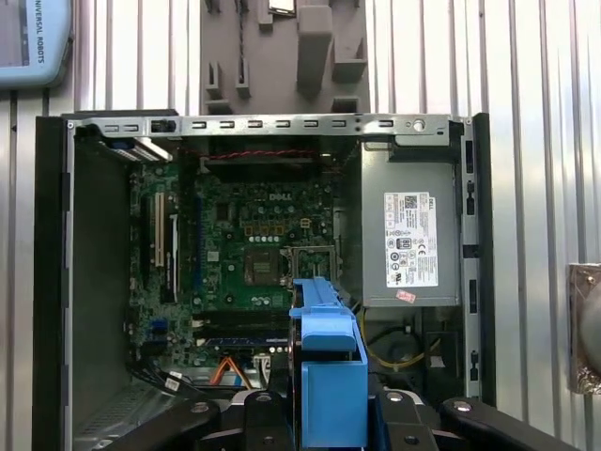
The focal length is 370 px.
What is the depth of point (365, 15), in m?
0.471
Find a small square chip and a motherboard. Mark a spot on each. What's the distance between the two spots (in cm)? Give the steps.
Small square chip: at (261, 260), depth ≈ 44.2 cm
Motherboard: at (220, 248), depth ≈ 44.4 cm
Difference in the image plane ≈ 5.1 cm
Depth difference = 44.4 - 44.2 = 0.2 cm
Straight-line distance = √(difference in the image plane² + depth difference²) = √(5.1² + 0.2²) = 5.1 cm
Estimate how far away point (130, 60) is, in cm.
47.2
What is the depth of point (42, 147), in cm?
28.8
